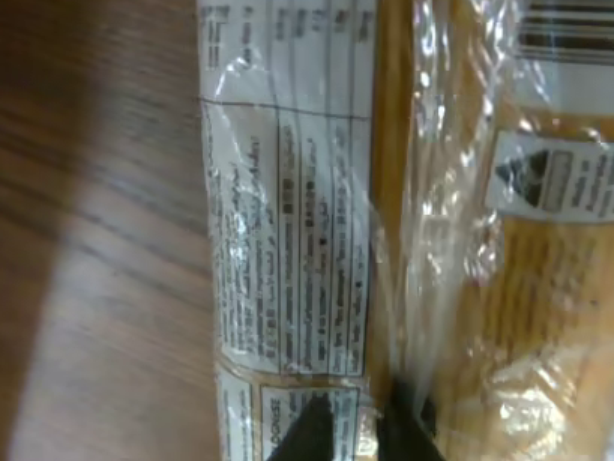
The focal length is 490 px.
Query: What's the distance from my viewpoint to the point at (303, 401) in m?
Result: 0.09 m
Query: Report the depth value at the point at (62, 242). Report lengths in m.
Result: 0.14 m
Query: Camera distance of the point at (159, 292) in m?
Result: 0.14 m
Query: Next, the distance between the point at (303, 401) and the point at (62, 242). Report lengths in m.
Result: 0.09 m
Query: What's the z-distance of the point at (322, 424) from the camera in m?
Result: 0.08 m
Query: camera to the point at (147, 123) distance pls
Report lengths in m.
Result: 0.12 m
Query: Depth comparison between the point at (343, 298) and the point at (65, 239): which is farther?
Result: the point at (65, 239)
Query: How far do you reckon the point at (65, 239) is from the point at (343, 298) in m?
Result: 0.09 m
